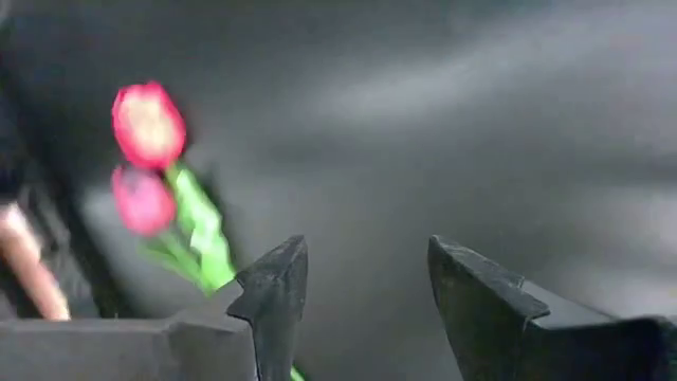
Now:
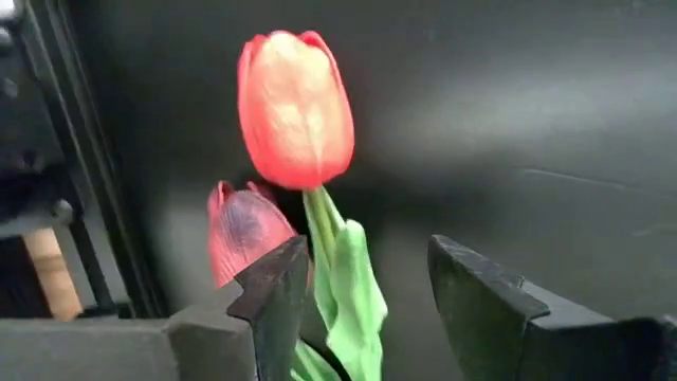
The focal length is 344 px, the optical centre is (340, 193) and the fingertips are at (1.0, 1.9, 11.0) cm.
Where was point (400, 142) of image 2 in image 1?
[236, 132]
